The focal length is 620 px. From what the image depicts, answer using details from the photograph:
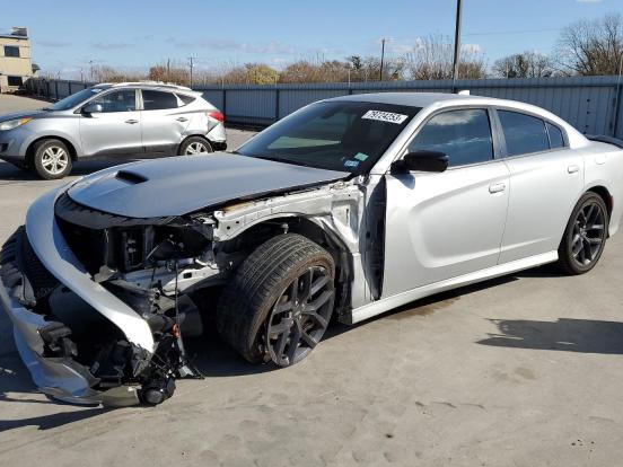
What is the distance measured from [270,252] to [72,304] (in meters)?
1.62

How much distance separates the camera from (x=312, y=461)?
281cm

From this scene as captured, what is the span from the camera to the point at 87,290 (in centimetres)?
313

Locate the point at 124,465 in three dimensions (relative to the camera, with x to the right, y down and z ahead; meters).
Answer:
(-0.83, 1.03, 2.75)

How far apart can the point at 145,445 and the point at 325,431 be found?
87 centimetres

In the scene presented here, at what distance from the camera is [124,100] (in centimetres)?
1124

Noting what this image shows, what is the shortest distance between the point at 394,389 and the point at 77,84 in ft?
152

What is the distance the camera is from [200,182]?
3.72 metres

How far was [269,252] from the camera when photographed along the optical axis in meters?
3.56

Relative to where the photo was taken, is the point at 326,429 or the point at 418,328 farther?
the point at 418,328

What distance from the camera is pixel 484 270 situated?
4769 mm

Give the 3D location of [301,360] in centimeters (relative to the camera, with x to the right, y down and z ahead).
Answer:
(-6, 78, 380)

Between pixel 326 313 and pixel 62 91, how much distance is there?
50.2 m

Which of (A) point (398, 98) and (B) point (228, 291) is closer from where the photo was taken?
(B) point (228, 291)

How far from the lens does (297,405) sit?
10.8ft

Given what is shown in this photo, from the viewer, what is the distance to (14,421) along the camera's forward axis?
310cm

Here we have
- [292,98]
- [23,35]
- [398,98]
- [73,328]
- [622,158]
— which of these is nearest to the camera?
[73,328]

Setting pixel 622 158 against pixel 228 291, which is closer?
pixel 228 291

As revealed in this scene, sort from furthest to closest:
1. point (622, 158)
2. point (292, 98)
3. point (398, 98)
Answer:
point (292, 98) → point (622, 158) → point (398, 98)

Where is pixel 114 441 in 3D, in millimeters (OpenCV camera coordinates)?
(-929, 983, 2929)

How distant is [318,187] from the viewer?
3764mm

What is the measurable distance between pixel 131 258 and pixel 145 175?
0.76 m

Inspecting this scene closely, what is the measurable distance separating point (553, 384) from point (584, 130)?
14899 millimetres
